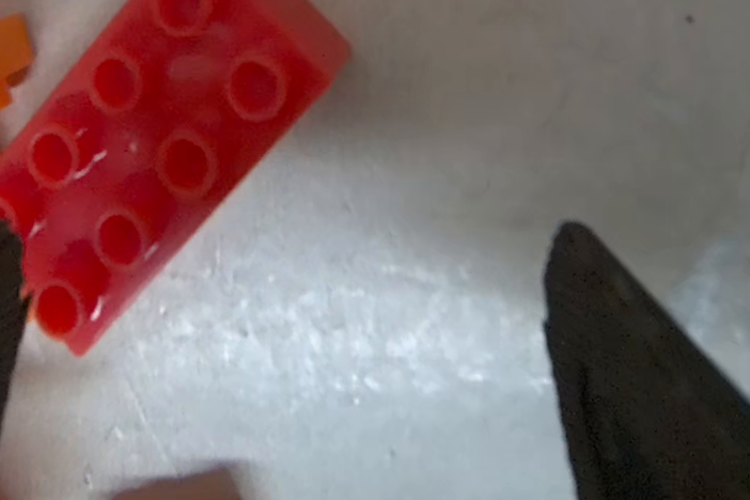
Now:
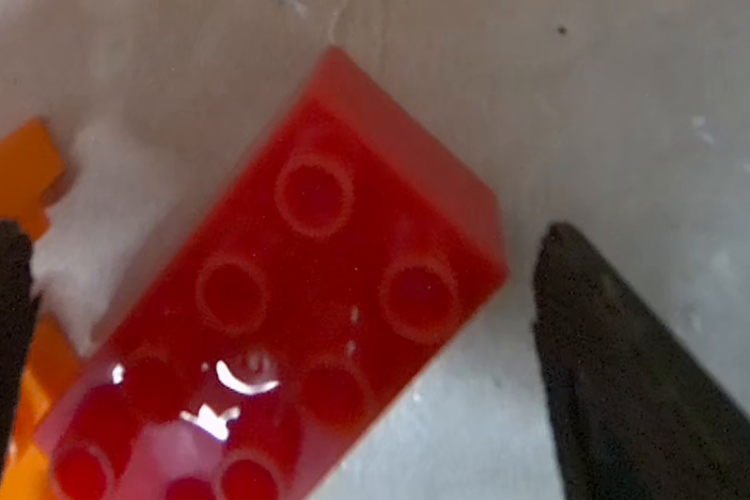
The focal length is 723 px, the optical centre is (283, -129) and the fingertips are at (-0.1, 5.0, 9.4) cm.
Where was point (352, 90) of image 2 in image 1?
out of view
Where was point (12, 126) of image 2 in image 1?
out of view
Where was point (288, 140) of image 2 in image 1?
out of view
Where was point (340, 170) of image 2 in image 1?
out of view
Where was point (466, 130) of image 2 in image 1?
out of view
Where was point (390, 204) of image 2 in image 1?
[237, 15]
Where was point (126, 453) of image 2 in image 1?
[31, 211]
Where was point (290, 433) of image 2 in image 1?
[154, 197]
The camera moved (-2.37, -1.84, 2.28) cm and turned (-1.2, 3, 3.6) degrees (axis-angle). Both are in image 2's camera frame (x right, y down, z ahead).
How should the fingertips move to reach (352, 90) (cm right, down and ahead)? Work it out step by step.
In image 1: out of view, so can't triangulate
Depth ≈ 10.0 cm
Right of the camera ≈ 0.9 cm
Down from the camera ≈ 2.8 cm
Offset = (right, down, depth) − fingertips = (0.9, 2.8, 10.0) − (-0.1, 5.0, 9.4) = (1.0, -2.2, 0.6) cm
Would closing now pinch that exact spot? maybe
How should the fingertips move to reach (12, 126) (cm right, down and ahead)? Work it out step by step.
In image 1: out of view, so can't triangulate
Depth ≈ 12.0 cm
Right of the camera ≈ -4.5 cm
Down from the camera ≈ 4.0 cm
Offset = (right, down, depth) − fingertips = (-4.5, 4.0, 12.0) − (-0.1, 5.0, 9.4) = (-4.4, -1.0, 2.6) cm
Would closing now pinch that exact spot? no
